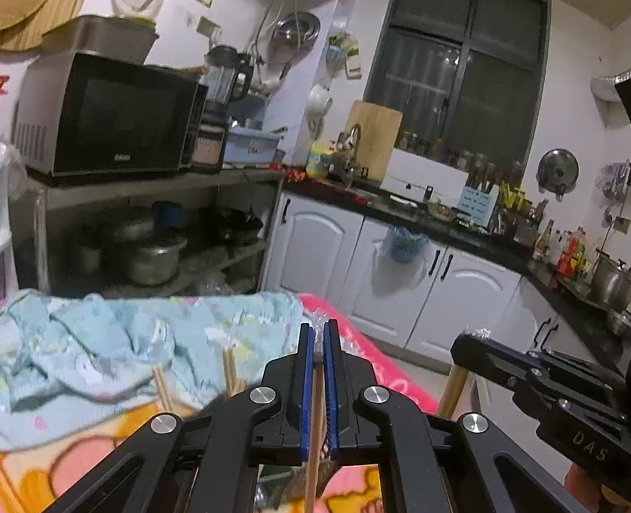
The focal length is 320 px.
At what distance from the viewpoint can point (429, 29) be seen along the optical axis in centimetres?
167.9

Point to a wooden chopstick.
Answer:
(312,497)

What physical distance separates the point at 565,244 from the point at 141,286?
1.995m

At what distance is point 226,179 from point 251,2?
3.366 feet

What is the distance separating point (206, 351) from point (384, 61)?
7.049 feet

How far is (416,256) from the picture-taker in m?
1.417

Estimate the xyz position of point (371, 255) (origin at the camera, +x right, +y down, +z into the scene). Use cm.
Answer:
(26.6, -0.4, 148.7)

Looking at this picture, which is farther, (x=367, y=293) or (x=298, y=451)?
(x=367, y=293)

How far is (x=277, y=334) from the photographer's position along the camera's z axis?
1.995ft

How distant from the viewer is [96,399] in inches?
12.99

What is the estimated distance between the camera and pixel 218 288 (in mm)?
1213

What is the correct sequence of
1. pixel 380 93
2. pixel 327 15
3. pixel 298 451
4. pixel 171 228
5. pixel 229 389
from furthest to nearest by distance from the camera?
pixel 380 93, pixel 327 15, pixel 171 228, pixel 229 389, pixel 298 451

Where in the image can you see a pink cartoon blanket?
(23, 476)

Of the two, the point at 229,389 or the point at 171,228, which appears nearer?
the point at 229,389

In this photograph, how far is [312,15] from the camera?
1.415 m

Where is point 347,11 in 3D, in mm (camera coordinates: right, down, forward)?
(216, -1607, 1606)

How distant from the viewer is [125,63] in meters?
0.497

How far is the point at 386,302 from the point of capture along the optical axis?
5.016ft

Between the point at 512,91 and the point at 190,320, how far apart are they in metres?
2.228

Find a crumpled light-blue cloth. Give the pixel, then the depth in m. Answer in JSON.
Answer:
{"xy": [99, 343], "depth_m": 0.395}
